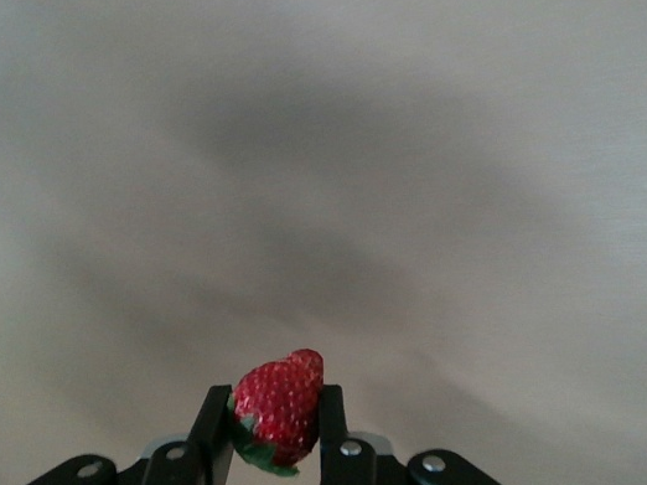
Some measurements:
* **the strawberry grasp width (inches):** 1.0
